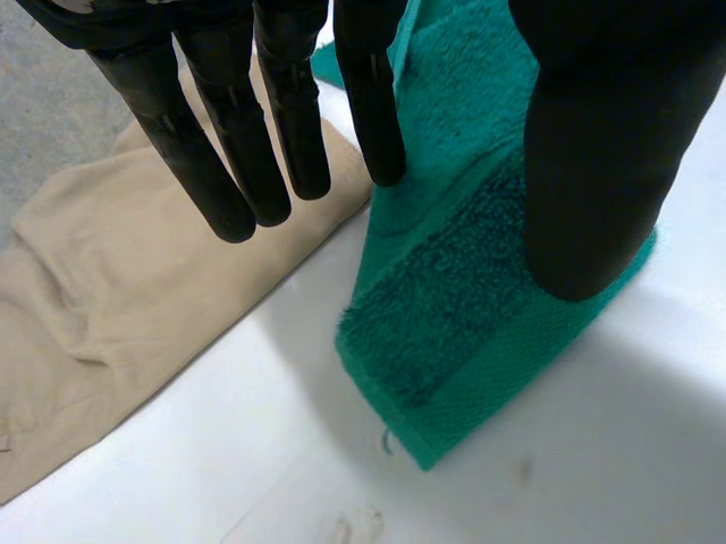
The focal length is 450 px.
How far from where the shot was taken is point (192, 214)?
24.9cm

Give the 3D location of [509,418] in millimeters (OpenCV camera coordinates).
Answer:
(46, 45, 139)

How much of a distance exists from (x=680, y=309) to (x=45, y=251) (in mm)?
317

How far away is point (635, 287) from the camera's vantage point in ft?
0.489

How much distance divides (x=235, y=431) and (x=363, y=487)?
0.056 metres

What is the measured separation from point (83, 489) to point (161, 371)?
0.176 ft

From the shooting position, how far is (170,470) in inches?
6.67

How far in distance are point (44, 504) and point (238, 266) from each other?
127 millimetres

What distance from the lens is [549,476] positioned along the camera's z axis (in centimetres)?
12.7

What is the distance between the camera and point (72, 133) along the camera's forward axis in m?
0.517

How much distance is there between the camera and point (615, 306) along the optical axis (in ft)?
0.484

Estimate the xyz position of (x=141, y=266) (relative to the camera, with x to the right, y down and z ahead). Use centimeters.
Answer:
(-12.1, -0.5, 24.1)

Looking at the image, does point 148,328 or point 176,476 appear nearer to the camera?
point 176,476

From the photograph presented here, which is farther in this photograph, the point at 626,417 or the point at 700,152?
the point at 700,152

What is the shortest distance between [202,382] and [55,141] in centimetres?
47.8

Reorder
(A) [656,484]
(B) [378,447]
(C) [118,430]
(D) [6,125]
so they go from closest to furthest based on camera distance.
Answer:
(A) [656,484] → (B) [378,447] → (C) [118,430] → (D) [6,125]

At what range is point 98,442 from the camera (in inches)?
7.54

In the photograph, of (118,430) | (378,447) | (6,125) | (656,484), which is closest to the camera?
(656,484)

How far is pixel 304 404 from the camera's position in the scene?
0.165 m

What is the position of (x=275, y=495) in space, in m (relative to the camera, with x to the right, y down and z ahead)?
(-0.030, 0.075, 0.150)

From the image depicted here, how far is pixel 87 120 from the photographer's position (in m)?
0.520
